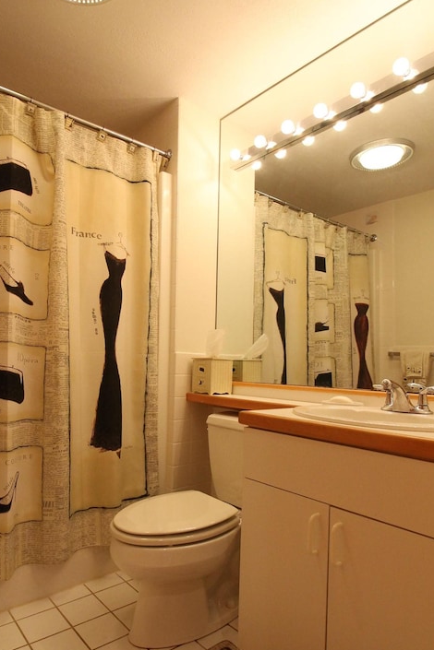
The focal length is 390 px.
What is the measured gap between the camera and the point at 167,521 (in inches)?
48.6

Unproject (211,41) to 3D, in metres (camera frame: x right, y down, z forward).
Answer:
(-0.03, -1.10, 1.63)

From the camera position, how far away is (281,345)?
1.89 meters

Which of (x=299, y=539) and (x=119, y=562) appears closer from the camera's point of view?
(x=299, y=539)

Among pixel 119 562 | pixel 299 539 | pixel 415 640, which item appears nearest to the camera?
pixel 415 640

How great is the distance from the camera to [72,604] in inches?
56.0

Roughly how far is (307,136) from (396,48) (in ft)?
1.35

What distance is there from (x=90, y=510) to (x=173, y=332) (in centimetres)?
87

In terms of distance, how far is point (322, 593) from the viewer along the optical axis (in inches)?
36.5

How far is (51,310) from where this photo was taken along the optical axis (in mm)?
1503

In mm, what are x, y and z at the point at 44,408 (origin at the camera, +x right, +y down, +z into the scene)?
(-671, 329, 1473)

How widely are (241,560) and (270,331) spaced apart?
107 cm

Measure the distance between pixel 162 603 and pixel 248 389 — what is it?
3.06 ft

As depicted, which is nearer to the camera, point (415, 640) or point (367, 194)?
point (415, 640)

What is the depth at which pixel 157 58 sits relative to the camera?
1.71 metres

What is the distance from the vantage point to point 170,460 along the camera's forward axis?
6.05 ft

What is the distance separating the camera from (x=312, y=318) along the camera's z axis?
1.81 meters

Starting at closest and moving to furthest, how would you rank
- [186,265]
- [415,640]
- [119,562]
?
[415,640]
[119,562]
[186,265]

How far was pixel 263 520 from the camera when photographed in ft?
3.53

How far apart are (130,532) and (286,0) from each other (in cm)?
186

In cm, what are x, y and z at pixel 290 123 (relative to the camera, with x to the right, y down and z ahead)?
(32, -89, 185)

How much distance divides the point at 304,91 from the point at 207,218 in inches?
27.0

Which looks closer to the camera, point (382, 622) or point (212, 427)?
point (382, 622)
